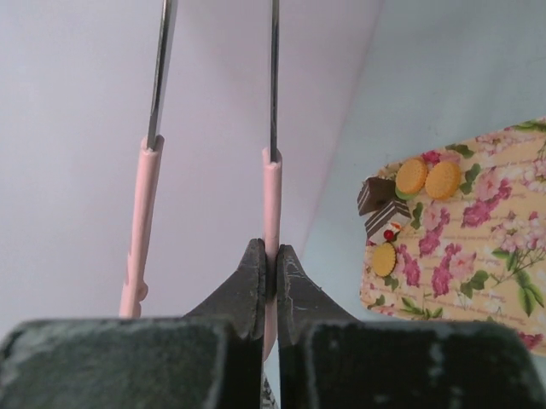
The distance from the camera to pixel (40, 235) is 62.4 centimetres.
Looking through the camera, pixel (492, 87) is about 41.5 centimetres away.
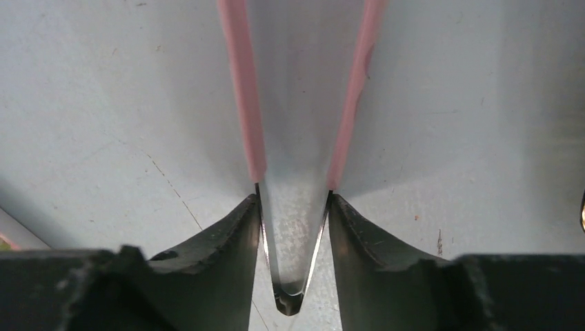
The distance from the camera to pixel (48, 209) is 15.8 centimetres.
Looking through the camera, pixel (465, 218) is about 15.4 centimetres away.
